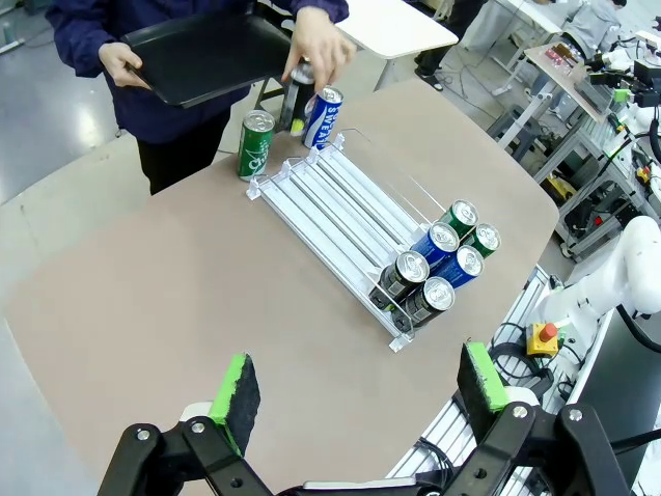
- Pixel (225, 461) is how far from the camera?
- Approximately 0.083 meters.
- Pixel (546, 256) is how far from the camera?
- Approximately 2.169 meters.
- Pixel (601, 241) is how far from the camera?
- Approximately 2.136 meters.
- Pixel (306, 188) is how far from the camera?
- Approximately 0.705 meters.
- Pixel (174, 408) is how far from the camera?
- Approximately 0.458 meters.
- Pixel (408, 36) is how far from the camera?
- Approximately 1.090 meters.
